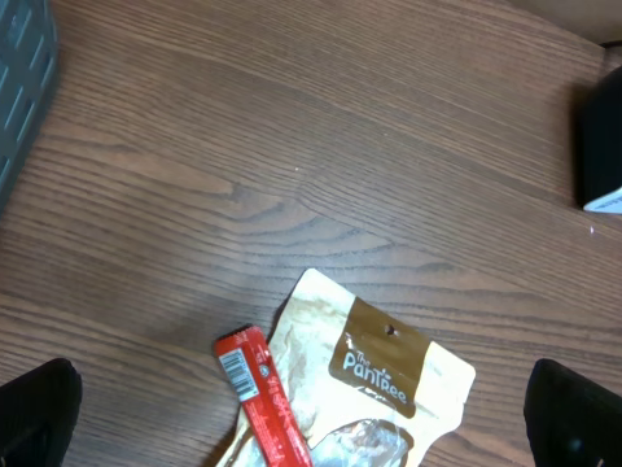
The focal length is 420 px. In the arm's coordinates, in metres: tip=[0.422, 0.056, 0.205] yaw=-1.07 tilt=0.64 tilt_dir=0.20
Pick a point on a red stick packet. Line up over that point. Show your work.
Red stick packet: at (244, 354)
Going straight down, the gripper lands at: (230, 326)
Gap right in the image ≈ 0.009 m
Gap up in the image ≈ -0.017 m
Image right, in the arm's axes = (cos(yaw), sin(yaw)) = (cos(-1.07), sin(-1.07)) = (0.480, -0.877)
Image up, in the arm's axes = (-sin(yaw), cos(yaw)) = (0.877, 0.480)
Move = gap right × image right + gap up × image up = 0.009 × (0.480, -0.877) + (-0.017) × (0.877, 0.480) = (-0.011, -0.016) m
Target = tip + move = (0.422, 0.056) + (-0.011, -0.016) = (0.411, 0.040) m
Length of the move = √((-0.011)² + (-0.016)²) = 0.019 m
Lined up before the move (within 0.02 m)? 0.019 < 0.02, so yes
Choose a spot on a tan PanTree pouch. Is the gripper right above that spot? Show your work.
Tan PanTree pouch: at (376, 383)
Going straight down, the gripper lands at: (230, 326)
Gap right in the image ≈ 0.098 m
Gap up in the image ≈ -0.037 m
Image right, in the arm's axes = (cos(yaw), sin(yaw)) = (cos(-1.07), sin(-1.07)) = (0.480, -0.877)
Image up, in the arm's axes = (-sin(yaw), cos(yaw)) = (0.877, 0.480)
Move = gap right × image right + gap up × image up = 0.098 × (0.480, -0.877) + (-0.037) × (0.877, 0.480) = (0.015, -0.104) m
Target = tip + move = (0.422, 0.056) + (0.015, -0.104) = (0.437, -0.048) m
Length of the move = √(0.015² + (-0.104)²) = 0.105 m
Lined up (within 0.02 m)? 0.105 ≥ 0.02, so no
